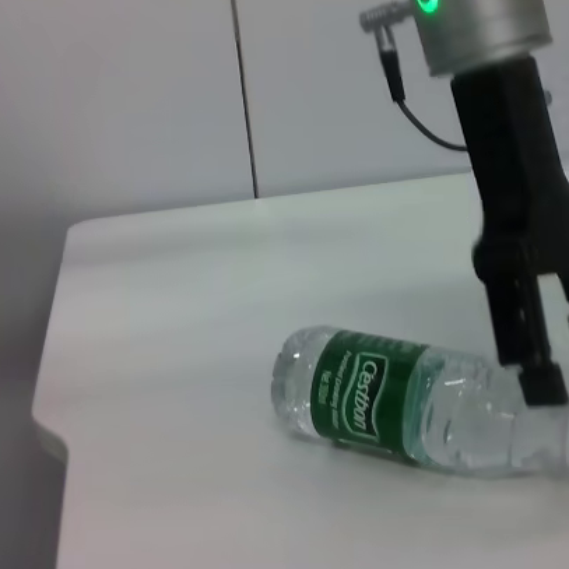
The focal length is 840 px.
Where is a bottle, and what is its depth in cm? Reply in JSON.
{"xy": [438, 407], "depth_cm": 42.3}
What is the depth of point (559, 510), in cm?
40.9
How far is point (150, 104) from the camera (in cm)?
87.2
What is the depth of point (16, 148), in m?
0.847
